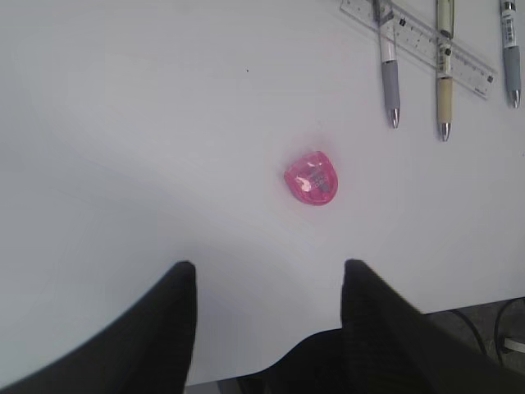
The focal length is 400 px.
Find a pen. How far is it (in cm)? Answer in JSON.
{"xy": [511, 49], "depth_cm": 37.2}
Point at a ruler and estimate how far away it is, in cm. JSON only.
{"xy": [414, 34], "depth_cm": 34.8}
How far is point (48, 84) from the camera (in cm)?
27.6
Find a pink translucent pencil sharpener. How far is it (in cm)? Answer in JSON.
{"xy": [310, 178], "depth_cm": 31.7}
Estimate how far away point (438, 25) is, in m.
0.354
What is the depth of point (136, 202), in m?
0.296
